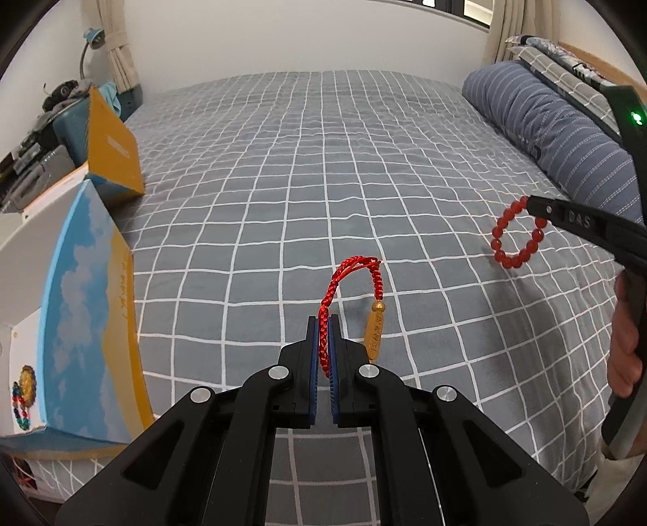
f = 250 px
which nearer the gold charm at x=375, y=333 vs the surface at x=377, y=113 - the gold charm at x=375, y=333
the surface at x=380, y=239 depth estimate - 0.258 m
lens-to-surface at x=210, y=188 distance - 0.334 m
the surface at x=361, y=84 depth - 0.714 m
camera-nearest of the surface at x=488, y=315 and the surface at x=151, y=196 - the surface at x=488, y=315
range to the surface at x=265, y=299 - 0.210 m
